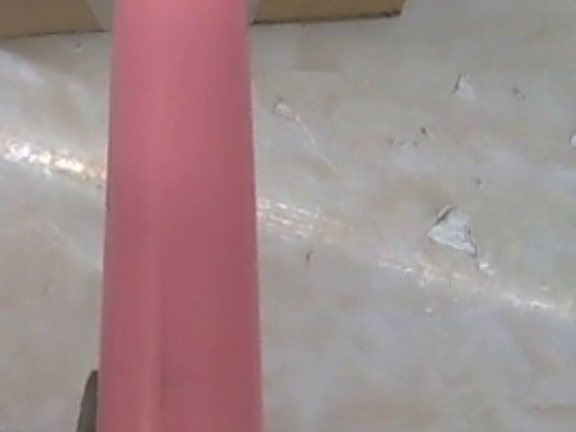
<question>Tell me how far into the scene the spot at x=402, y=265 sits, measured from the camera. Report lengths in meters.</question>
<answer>roughly 0.271m</answer>
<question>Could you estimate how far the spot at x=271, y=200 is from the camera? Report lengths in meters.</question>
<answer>roughly 0.267m</answer>
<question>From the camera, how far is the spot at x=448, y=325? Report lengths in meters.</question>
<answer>roughly 0.272m</answer>
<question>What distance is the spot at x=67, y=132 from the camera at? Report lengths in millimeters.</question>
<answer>roughly 260mm</answer>
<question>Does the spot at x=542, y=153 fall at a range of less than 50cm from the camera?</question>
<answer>yep</answer>
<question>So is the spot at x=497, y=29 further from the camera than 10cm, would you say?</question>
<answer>yep</answer>
